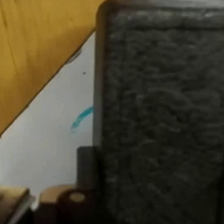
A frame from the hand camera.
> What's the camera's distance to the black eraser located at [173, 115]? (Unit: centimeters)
Approx. 14.7cm.
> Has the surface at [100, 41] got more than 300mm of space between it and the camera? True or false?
False.
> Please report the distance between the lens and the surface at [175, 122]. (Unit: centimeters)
Approx. 14.7cm.
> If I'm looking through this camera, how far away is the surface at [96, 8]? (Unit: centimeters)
Approx. 19.4cm.
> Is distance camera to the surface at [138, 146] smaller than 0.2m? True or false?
True.
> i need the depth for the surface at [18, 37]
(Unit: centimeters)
Approx. 19.6cm.
